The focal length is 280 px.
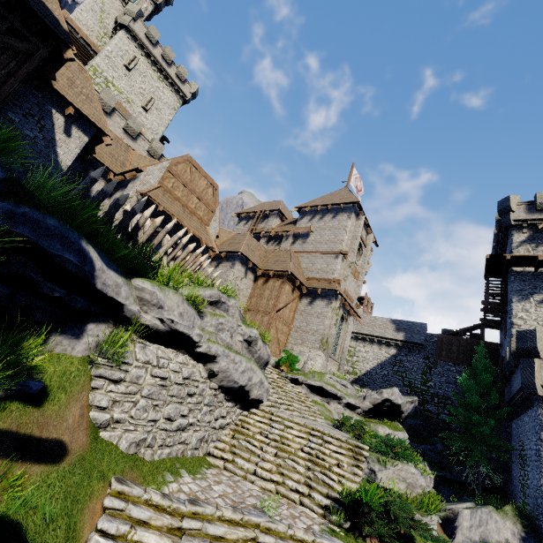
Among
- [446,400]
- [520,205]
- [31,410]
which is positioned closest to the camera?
[31,410]

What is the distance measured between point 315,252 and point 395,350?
17.7m

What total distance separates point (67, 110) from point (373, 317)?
118 feet

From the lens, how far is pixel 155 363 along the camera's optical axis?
7632 mm

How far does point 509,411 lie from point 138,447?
102ft

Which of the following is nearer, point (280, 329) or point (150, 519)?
point (150, 519)

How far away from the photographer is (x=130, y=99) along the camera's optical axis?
3482 cm

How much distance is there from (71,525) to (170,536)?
6.26 feet

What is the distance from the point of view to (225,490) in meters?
7.96

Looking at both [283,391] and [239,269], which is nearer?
[283,391]

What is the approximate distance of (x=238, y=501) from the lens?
758 centimetres

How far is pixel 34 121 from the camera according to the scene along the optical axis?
39.7ft

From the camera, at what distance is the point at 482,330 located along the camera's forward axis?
3088 centimetres

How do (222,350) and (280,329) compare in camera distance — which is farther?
(280,329)

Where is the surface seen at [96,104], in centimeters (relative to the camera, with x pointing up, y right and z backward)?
(844, -883, -1430)

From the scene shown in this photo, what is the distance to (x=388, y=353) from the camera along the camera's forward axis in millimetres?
34633

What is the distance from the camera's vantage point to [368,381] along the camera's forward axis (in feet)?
113

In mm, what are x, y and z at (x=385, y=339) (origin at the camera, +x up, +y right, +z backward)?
(-8480, 14261, -35210)

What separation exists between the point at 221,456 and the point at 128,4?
48.0 metres

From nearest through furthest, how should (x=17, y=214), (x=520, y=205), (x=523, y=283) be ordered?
(x=17, y=214), (x=523, y=283), (x=520, y=205)

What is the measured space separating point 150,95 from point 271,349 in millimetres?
35953

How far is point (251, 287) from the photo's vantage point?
24.2m

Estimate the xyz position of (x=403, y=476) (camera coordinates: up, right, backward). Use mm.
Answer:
(-7581, 4882, -10489)
